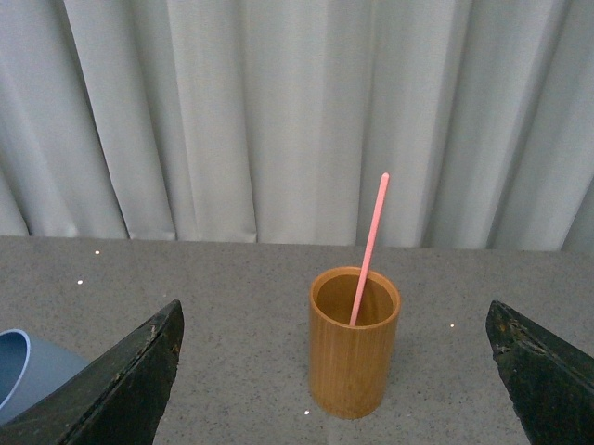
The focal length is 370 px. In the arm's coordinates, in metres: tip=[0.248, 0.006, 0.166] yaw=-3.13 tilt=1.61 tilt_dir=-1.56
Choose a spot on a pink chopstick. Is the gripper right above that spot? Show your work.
Pink chopstick: at (384, 181)
Going straight down, the gripper lands: below the image
Error right in the image ≈ 0.070 m
Error up in the image ≈ 0.249 m
Image right, in the arm's axes = (cos(yaw), sin(yaw)) = (cos(-3.13), sin(-3.13)) = (-1.000, -0.012)
Image up, in the arm's axes = (-sin(yaw), cos(yaw)) = (0.012, -1.000)
Move = error right * image right + error up * image up = 0.070 * (-1.000, -0.012) + 0.249 * (0.012, -1.000) = (-0.067, -0.250) m
Goal = tip + move = (0.248, 0.006) + (-0.067, -0.250) = (0.181, -0.244) m
Length of the move = sqrt((-0.067)^2 + (-0.250)^2) = 0.259 m
Lined up (within 0.02 m)? 0.259 >= 0.02, so no
